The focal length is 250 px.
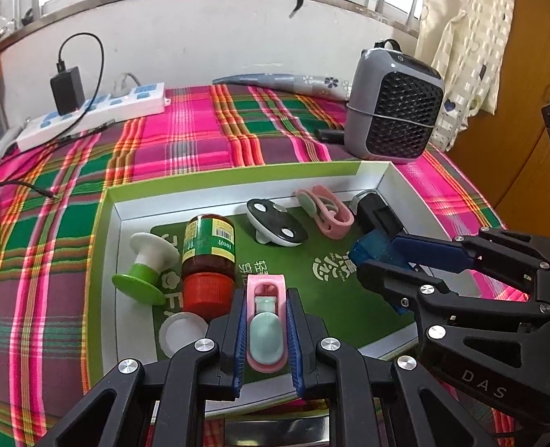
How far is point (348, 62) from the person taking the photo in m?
0.555

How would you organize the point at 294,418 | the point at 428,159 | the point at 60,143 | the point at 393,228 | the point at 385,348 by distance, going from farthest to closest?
the point at 428,159
the point at 60,143
the point at 393,228
the point at 385,348
the point at 294,418

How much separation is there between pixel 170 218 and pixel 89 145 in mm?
185

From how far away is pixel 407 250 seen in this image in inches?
5.68

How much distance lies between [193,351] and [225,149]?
8.05 inches

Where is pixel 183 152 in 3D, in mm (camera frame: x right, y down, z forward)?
(-89, -70, 228)

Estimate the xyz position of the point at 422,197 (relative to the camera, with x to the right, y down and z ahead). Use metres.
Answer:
(0.167, -0.030, 0.247)

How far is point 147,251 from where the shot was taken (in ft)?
0.413

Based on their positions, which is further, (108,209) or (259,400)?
(108,209)

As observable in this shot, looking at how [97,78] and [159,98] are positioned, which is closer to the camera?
[159,98]

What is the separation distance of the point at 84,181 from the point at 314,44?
1.872 feet

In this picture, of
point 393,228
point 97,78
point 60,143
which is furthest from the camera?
point 97,78

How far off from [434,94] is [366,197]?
6.22 inches

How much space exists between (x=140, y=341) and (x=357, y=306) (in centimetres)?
13.5

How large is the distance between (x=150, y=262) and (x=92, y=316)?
0.045 metres

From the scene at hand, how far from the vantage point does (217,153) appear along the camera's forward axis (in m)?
0.234

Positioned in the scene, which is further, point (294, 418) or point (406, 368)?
point (294, 418)

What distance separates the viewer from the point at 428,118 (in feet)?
0.740

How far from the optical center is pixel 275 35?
44.9 centimetres

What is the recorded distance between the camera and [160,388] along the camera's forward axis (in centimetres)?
5.8

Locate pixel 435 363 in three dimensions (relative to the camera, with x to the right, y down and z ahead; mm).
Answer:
(57, 48, 65)

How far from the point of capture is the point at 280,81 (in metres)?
0.372

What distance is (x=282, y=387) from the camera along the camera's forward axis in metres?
0.113
